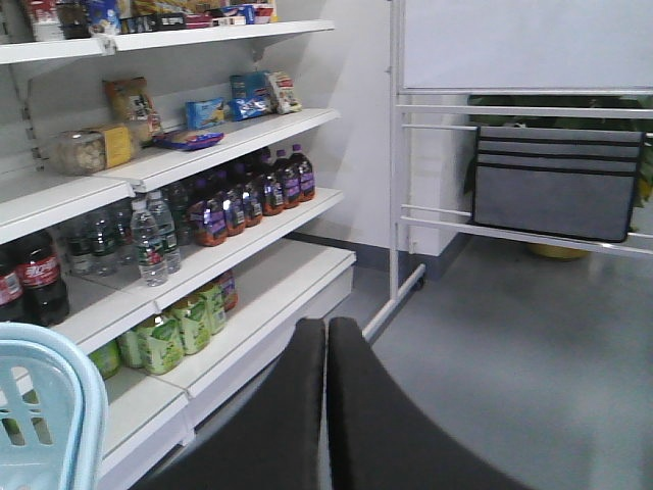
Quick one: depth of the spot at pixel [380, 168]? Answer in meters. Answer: 2.00 m
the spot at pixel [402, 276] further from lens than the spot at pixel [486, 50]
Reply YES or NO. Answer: YES
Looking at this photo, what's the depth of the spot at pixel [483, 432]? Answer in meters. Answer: 1.21 m
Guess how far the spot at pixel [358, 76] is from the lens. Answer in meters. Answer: 1.90 m
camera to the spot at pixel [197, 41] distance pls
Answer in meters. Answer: 1.19 m
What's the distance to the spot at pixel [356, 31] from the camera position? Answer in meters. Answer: 1.84 m
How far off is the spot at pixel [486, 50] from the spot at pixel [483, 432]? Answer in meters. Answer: 0.96 m
